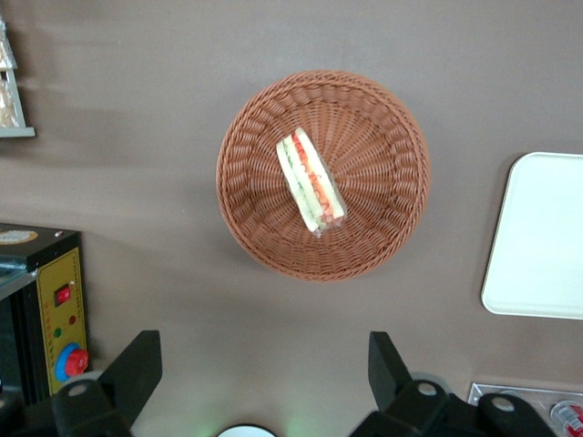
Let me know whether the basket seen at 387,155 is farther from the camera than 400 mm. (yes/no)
yes
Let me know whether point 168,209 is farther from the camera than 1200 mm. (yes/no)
no
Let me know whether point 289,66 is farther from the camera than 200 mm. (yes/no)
yes
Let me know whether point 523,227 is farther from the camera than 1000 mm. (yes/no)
no
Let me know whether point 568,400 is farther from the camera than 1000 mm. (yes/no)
no
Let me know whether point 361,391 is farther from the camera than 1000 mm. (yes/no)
no
